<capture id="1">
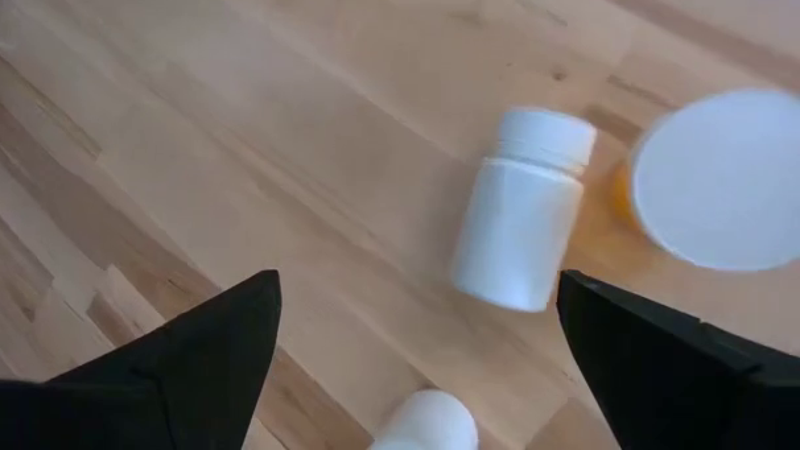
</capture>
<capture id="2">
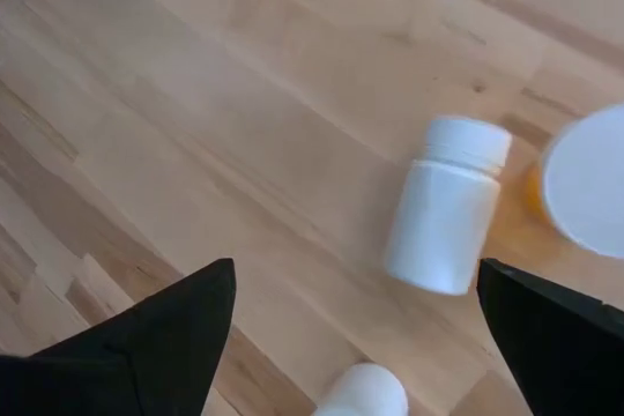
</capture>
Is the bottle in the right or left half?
right
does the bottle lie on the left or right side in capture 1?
right
